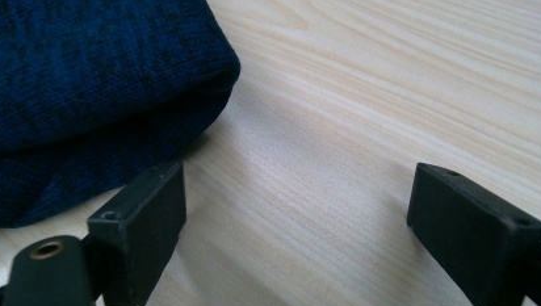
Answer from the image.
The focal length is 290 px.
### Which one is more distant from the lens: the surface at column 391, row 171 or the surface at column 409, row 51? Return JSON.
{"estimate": "surface at column 409, row 51"}

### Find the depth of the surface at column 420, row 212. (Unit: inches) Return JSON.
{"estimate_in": 3}

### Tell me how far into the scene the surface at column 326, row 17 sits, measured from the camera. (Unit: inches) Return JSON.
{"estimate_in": 6}

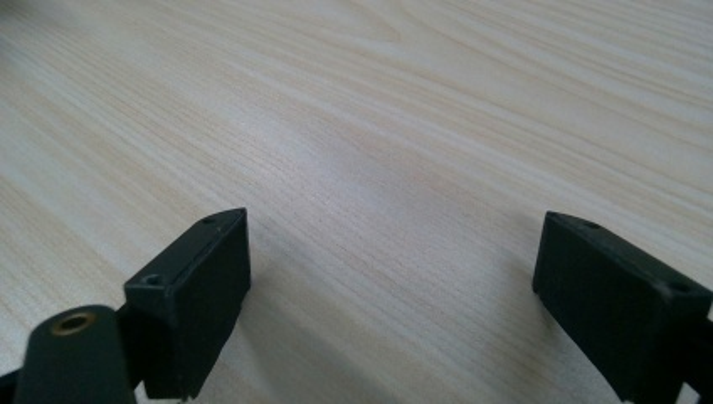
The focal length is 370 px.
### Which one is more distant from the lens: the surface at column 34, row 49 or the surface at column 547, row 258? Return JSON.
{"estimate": "surface at column 34, row 49"}

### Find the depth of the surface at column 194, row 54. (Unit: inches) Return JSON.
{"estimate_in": 6}

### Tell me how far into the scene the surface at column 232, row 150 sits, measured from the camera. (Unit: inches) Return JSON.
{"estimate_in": 5}

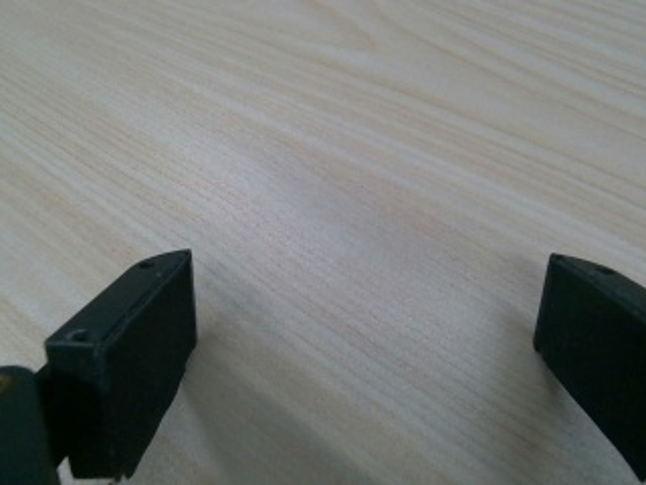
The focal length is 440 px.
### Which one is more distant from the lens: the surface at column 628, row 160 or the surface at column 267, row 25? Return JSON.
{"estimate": "surface at column 267, row 25"}

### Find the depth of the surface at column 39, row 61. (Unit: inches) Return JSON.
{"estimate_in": 6}

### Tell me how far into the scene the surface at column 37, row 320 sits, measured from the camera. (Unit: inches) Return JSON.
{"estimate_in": 4}

